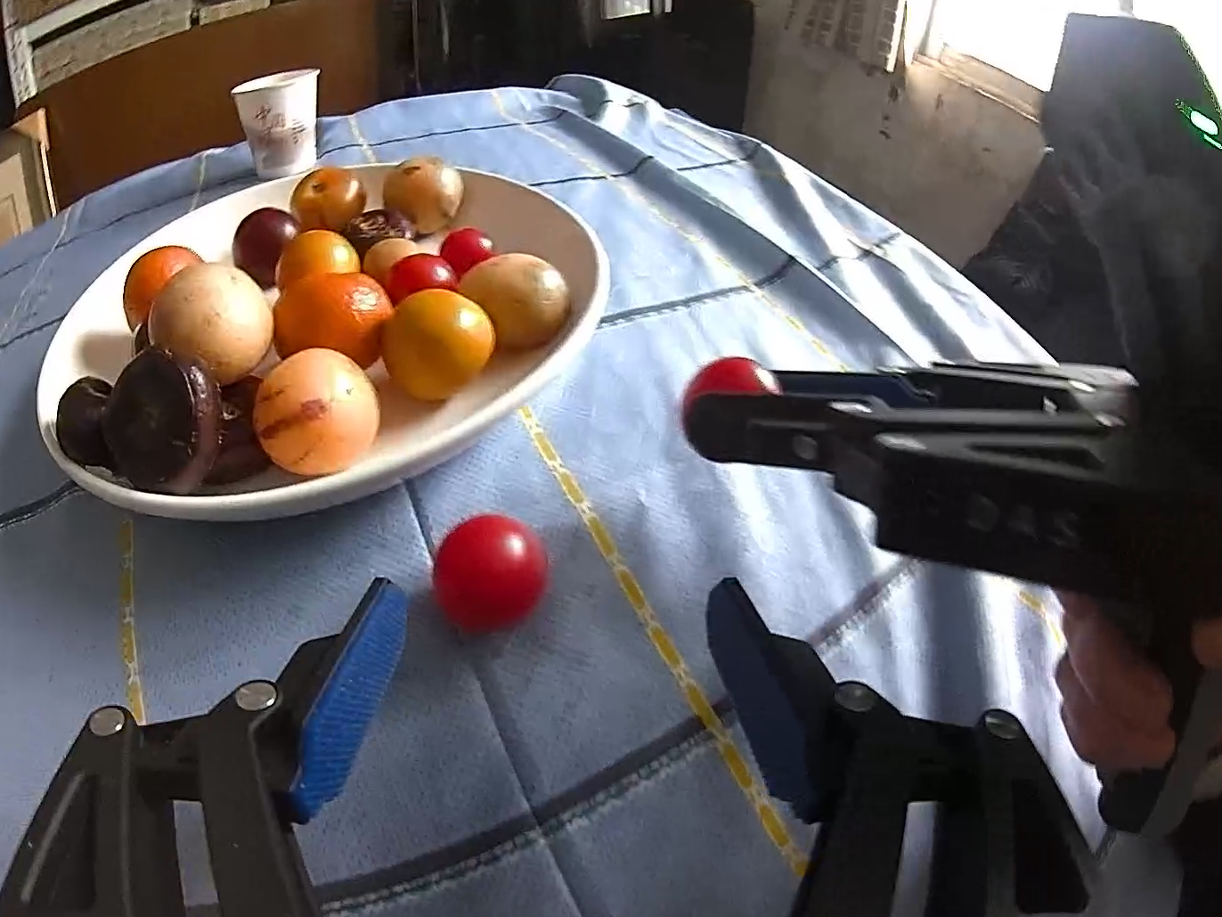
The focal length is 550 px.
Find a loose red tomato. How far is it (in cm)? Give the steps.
Position in the image: (489, 573)
Endpoints: (490, 513), (490, 633)
Span in pixels = 633 - 513 = 120 px
Real span ≈ 3.1 cm
Distance = focal length × real span / span in pixels = 550 × 3.1 / 120 = 14.2 cm
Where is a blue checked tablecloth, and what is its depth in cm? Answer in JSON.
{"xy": [652, 800], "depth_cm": 11.7}
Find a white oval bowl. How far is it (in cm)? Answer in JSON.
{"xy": [594, 283], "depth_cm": 20.0}
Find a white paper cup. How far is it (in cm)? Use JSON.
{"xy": [278, 123], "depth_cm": 33.2}
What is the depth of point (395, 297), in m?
0.204
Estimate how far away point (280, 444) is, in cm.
14.1
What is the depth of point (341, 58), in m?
0.898
